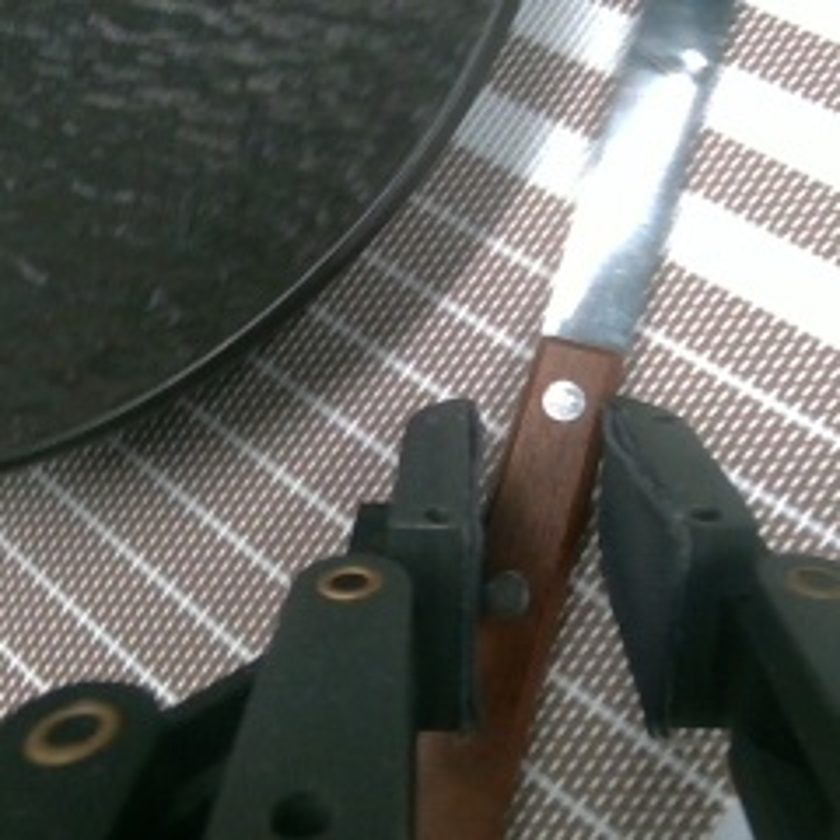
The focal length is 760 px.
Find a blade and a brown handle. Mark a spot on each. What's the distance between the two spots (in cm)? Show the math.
Blade: pixel (677, 50), depth ≈ 12.6 cm
Brown handle: pixel (470, 764), depth ≈ 9.2 cm
Offset across the image ≈ 10.9 cm
Depth offset = 12.6 - 9.2 = 3.4 cm
Distance = sqrt(offset across the image^2 + depth offset^2) = sqrt(10.9^2 + 3.4^2) = 11.4 cm
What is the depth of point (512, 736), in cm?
9.2
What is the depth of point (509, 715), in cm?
9.2
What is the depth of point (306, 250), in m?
0.11
